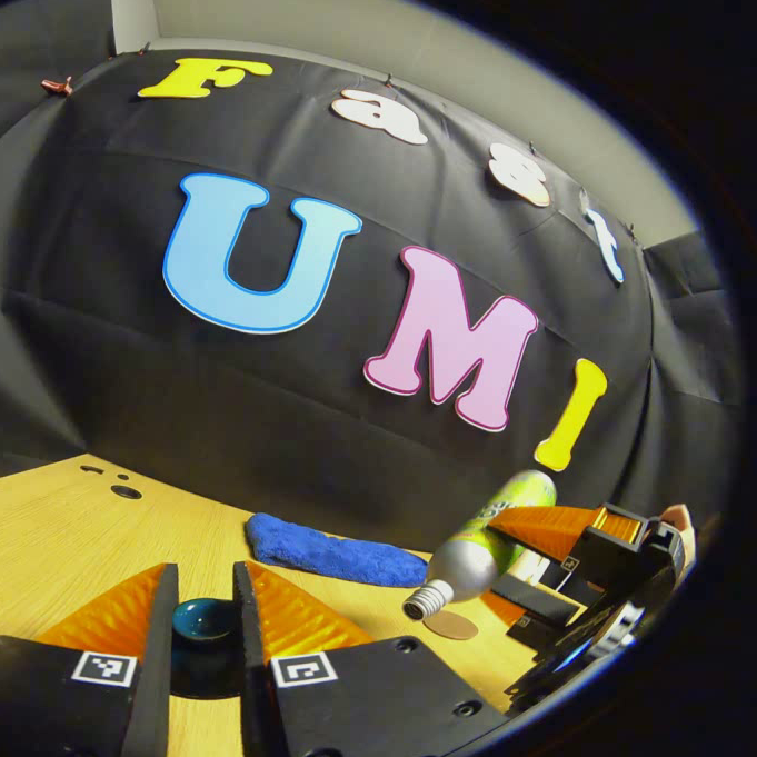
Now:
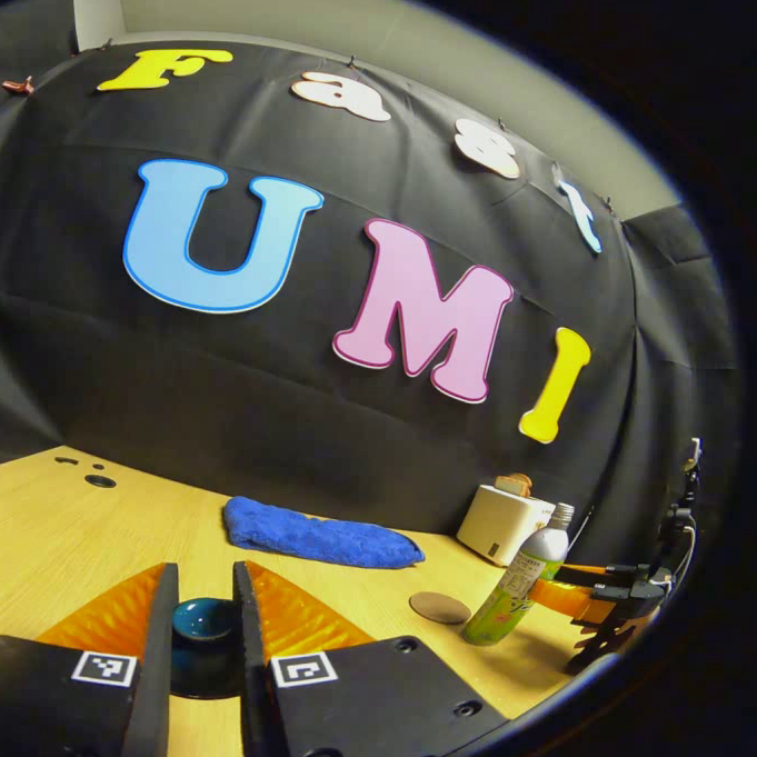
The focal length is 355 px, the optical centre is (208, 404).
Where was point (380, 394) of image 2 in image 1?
[406, 419]
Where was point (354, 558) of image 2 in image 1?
[371, 577]
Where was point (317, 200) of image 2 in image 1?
[356, 225]
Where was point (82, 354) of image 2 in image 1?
[115, 364]
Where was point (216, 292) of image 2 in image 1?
[253, 312]
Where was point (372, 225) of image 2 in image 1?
[408, 252]
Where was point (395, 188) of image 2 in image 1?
[430, 214]
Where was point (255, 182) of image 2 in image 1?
[296, 203]
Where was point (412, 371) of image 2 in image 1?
[438, 399]
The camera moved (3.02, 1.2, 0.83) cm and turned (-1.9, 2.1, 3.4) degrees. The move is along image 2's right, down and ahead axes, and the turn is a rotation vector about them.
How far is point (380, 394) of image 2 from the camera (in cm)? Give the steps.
Same point in image 1: (406, 419)
Lens distortion: too large to triangulate
Estimated depth: about 57.3 cm
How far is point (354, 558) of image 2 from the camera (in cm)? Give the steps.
Same point in image 1: (371, 577)
Lens distortion: too large to triangulate
Estimated depth: about 43.7 cm
